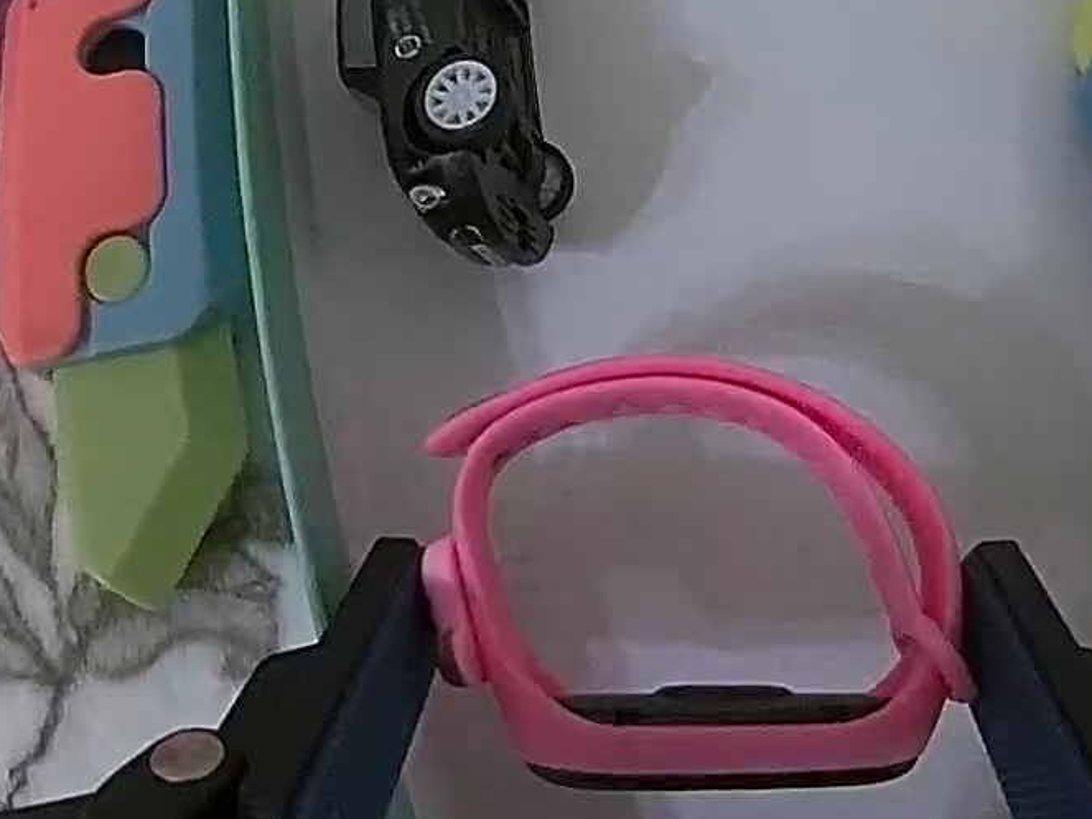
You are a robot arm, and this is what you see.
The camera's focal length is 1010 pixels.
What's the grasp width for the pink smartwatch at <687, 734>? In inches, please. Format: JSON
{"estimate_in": 2.4}
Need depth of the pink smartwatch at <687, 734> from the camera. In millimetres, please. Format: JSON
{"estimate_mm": 104}
